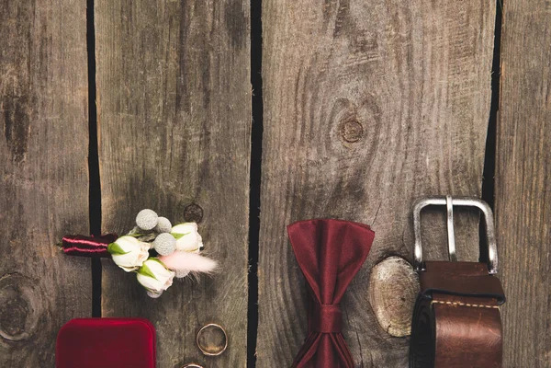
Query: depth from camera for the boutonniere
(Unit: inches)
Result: 22.3
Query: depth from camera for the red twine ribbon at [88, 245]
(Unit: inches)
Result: 22.0
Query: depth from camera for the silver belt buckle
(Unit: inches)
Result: 22.1
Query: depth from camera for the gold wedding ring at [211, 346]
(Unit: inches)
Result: 23.0
